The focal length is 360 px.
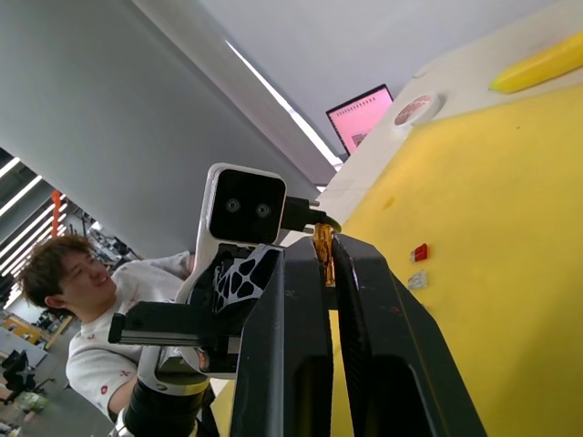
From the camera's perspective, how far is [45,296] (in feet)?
3.043

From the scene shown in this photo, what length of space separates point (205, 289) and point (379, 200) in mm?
379

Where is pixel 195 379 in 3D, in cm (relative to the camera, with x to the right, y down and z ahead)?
(-7.7, 12.7, 28.1)

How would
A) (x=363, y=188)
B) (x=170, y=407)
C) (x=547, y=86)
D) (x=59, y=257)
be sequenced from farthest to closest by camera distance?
(x=59, y=257) > (x=363, y=188) > (x=547, y=86) > (x=170, y=407)

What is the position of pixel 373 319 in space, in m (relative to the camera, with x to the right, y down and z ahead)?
(0.014, 0.018, 0.064)

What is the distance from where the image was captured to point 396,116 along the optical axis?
2.318 feet

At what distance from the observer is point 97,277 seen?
3.183 feet

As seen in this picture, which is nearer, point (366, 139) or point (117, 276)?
point (366, 139)

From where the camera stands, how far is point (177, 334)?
0.154 m

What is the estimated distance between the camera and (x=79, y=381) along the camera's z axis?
878 millimetres

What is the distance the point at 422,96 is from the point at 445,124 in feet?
0.645

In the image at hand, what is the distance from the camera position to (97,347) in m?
0.920

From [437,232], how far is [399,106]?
480 mm

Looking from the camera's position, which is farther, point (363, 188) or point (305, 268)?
point (363, 188)

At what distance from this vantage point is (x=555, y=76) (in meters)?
0.437

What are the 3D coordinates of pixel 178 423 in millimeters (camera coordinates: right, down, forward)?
(-91, 163, 281)

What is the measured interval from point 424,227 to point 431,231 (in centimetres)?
1.6

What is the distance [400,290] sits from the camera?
7.2cm

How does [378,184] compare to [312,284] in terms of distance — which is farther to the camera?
[378,184]

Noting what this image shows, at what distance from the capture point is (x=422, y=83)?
75.4 centimetres

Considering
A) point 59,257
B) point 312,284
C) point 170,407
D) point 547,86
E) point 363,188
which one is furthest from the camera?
point 59,257

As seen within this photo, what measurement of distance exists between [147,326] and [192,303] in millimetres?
26

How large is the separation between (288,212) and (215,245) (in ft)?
0.166
